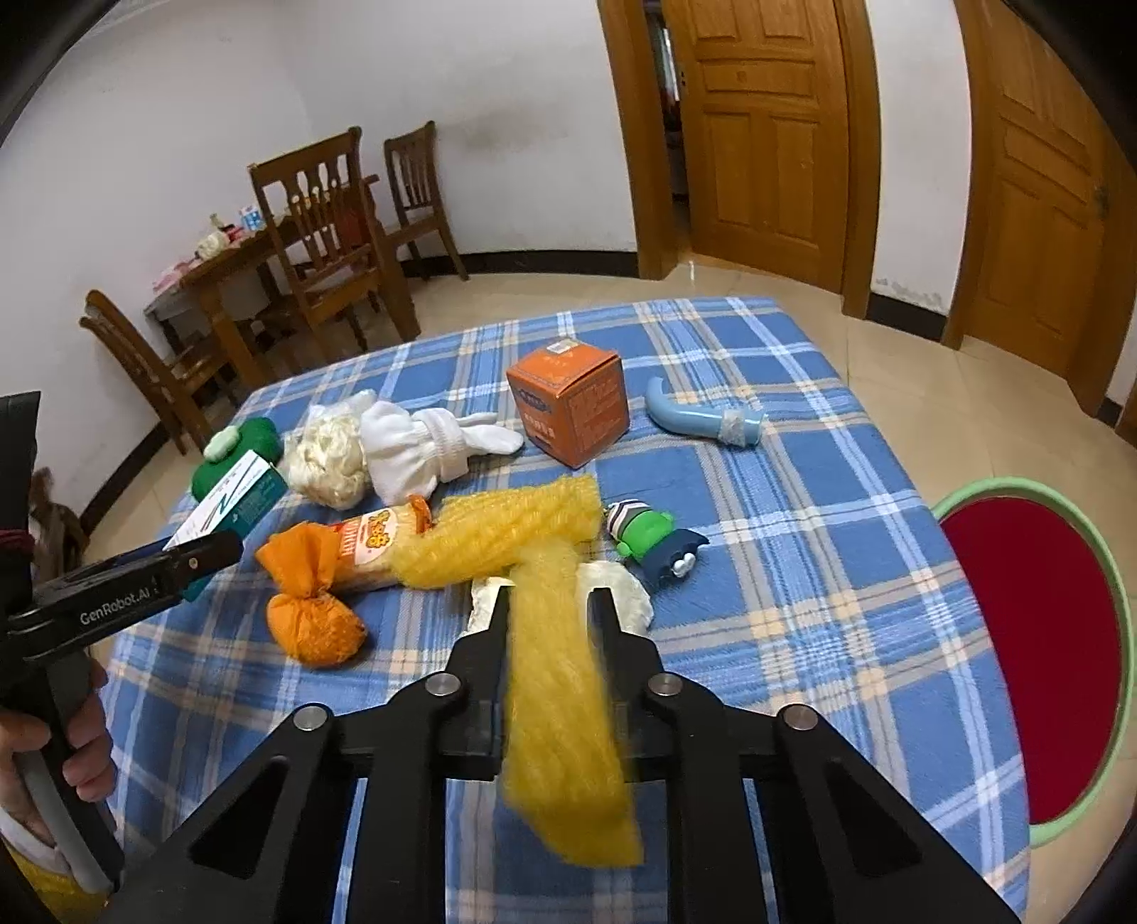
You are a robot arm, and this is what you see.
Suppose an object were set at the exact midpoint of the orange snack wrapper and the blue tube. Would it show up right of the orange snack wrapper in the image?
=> Yes.
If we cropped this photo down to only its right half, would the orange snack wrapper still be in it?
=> No.
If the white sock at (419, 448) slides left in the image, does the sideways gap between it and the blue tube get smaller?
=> No.
